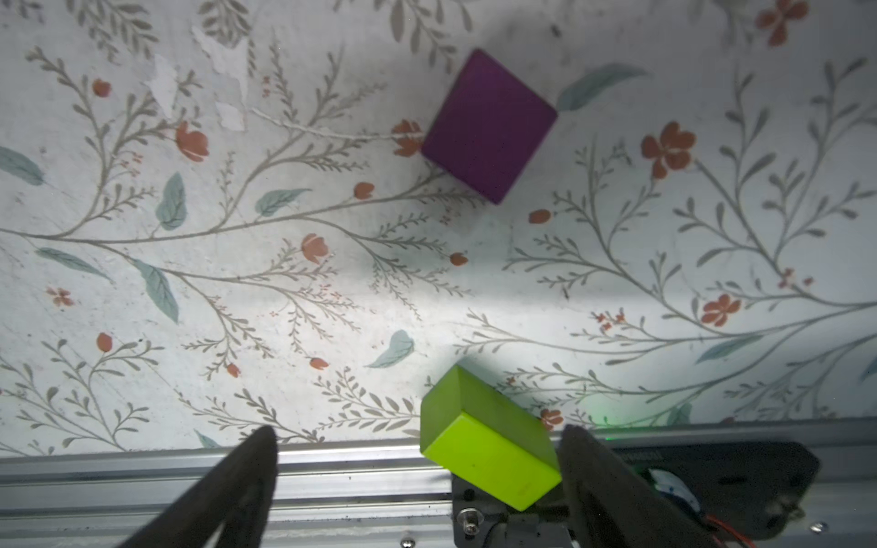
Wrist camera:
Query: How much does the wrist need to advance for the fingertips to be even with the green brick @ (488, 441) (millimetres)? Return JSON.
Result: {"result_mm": 25}
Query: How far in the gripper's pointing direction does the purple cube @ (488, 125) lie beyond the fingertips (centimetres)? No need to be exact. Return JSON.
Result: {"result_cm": 3}
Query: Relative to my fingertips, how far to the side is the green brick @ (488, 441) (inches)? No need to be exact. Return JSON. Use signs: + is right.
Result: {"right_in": 1}
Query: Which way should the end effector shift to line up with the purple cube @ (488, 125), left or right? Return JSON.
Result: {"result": "right"}
